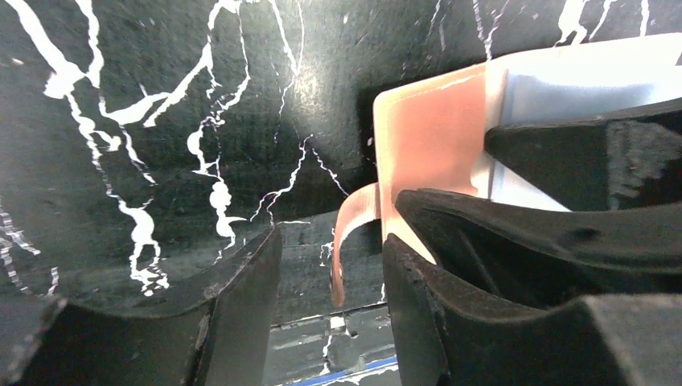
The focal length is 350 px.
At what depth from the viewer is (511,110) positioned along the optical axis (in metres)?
0.172

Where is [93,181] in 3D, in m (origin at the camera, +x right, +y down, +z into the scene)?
(-0.090, -0.006, 0.128)

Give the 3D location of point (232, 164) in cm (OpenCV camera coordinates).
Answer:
(-4.2, -1.3, 14.4)

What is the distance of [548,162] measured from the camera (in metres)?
0.156

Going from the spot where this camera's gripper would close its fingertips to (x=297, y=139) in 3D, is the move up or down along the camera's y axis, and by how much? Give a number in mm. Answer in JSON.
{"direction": "up", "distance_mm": 42}

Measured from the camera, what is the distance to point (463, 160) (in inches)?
6.72

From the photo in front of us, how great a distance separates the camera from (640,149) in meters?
0.127

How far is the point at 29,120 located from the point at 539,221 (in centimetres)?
16.1

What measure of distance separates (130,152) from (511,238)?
0.434 feet

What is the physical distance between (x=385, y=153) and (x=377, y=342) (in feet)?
0.535

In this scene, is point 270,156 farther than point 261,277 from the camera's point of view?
Yes

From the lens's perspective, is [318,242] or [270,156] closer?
[270,156]

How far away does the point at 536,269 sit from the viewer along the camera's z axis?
0.098 meters

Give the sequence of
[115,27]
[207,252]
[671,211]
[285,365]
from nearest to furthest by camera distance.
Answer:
[671,211] < [115,27] < [207,252] < [285,365]

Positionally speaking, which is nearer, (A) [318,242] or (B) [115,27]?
(B) [115,27]

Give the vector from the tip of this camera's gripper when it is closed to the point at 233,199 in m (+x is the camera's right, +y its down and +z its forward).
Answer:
(-0.042, -0.016, 0.003)

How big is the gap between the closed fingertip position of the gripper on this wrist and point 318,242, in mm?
33

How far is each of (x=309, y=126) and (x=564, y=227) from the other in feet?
0.322

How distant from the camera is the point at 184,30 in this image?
0.114 metres

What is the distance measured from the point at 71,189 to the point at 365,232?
13.2 centimetres

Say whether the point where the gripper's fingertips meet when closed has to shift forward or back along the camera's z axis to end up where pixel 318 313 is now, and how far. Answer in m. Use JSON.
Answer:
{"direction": "forward", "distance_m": 0.062}

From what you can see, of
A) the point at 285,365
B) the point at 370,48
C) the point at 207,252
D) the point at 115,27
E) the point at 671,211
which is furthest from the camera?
the point at 285,365

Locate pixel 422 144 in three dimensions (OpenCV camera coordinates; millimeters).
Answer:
(39, -23, 155)

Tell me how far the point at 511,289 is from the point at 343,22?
0.110 m

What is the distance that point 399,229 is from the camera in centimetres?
16.9

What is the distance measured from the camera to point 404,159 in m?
0.155

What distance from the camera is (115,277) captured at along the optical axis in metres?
0.152
